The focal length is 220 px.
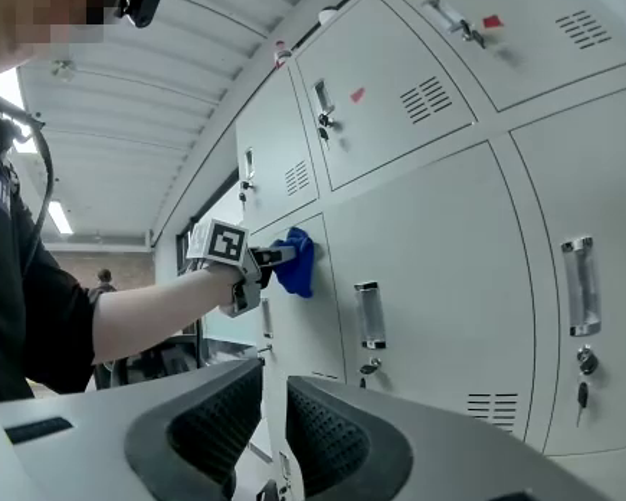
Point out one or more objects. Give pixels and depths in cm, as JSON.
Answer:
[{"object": "cloth", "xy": [302, 259], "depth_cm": 43.3}]

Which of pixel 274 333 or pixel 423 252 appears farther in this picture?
pixel 274 333

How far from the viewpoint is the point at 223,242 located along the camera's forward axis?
1.035ft

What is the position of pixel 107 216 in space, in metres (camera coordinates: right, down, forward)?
(-2.862, -0.516, 2.246)

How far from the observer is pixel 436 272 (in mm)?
285

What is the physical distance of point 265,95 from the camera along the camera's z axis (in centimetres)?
60.0

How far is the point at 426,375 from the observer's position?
27.6 centimetres

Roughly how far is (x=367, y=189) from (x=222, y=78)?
5.992 ft

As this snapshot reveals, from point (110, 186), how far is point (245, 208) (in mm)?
2549

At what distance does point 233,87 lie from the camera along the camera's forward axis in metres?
1.52

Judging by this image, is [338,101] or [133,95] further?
[133,95]

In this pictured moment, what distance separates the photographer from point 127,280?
286.3 cm

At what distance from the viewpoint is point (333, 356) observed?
393 millimetres

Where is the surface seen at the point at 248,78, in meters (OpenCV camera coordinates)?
(-0.459, -1.357, 1.406)

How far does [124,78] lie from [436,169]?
208.8 centimetres

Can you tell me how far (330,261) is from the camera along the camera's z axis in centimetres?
41.6

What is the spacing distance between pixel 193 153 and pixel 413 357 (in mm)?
2443

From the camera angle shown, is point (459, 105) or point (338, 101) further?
point (338, 101)
